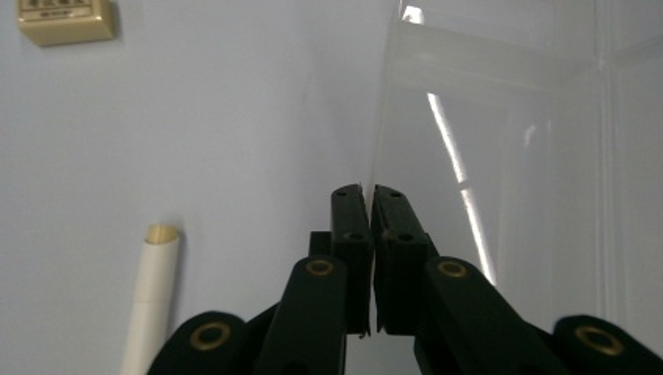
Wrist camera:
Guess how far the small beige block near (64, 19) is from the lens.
145 millimeters
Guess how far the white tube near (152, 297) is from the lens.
124 millimeters
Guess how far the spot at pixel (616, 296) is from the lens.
98 millimeters
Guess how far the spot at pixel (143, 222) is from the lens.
139 millimeters
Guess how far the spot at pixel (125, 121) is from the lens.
150 millimeters
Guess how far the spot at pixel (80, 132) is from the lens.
146 millimeters
